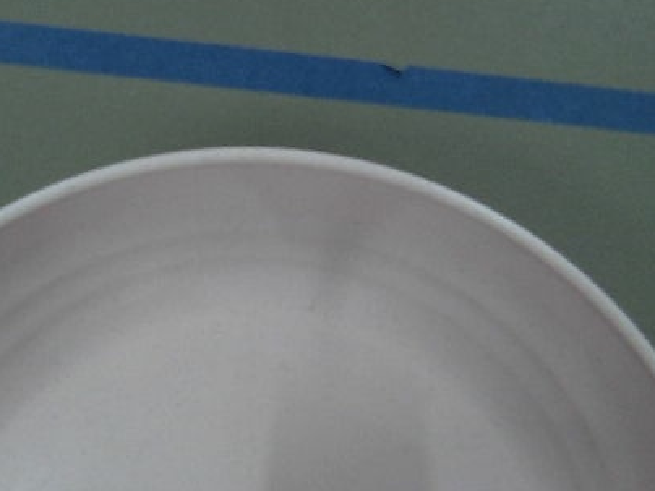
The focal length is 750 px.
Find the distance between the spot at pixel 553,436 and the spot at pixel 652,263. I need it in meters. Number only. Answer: 0.049
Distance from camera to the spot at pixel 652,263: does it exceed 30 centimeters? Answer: No
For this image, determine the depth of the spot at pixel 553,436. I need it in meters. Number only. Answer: 0.166
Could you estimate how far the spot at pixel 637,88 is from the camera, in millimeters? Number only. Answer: 185
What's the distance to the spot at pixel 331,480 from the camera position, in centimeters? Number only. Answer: 16.5
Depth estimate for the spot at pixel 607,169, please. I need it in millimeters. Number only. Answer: 183
